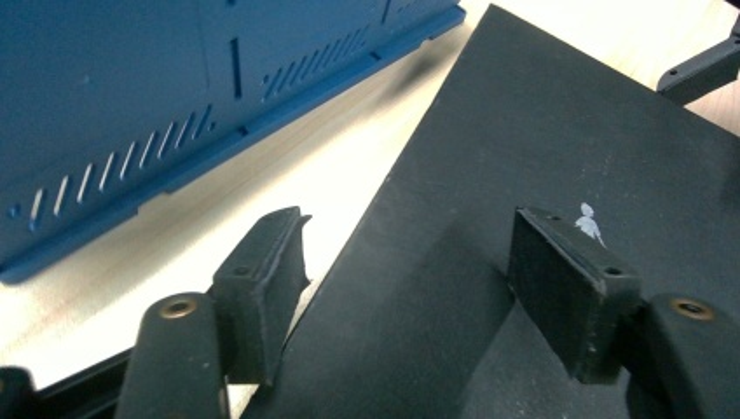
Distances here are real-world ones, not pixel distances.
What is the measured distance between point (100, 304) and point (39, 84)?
64 mm

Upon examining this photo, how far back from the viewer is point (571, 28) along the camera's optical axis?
0.882 feet

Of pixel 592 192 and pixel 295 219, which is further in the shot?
pixel 592 192

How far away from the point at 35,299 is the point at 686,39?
1.461 ft

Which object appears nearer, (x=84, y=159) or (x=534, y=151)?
(x=84, y=159)

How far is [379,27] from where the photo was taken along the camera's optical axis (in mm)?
175

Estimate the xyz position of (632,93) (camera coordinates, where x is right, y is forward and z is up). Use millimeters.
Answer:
(120, 170, 52)

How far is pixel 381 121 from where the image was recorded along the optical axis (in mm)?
177

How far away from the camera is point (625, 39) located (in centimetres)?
28.2

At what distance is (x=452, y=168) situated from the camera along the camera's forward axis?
0.11 metres

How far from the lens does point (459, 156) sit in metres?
0.11

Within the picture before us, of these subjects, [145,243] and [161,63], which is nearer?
[161,63]

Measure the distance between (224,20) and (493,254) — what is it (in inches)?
3.83

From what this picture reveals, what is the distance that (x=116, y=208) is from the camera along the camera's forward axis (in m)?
0.12

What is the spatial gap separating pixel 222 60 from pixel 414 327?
9.5 cm

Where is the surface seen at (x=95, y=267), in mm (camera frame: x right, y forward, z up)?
(-85, 116, -18)

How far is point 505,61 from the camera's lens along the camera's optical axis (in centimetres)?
15.8
